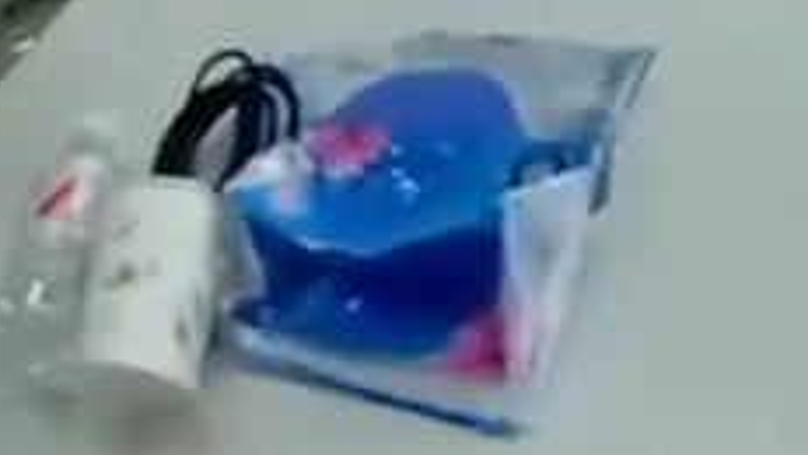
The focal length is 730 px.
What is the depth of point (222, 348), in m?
0.312
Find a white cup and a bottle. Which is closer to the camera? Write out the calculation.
White cup: at (145, 313), depth ≈ 26.8 cm
Bottle: at (43, 278), depth ≈ 32.3 cm
Depths: 26.8 < 32.3
Closer: white cup
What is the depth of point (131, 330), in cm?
26.4
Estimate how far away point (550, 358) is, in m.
0.238
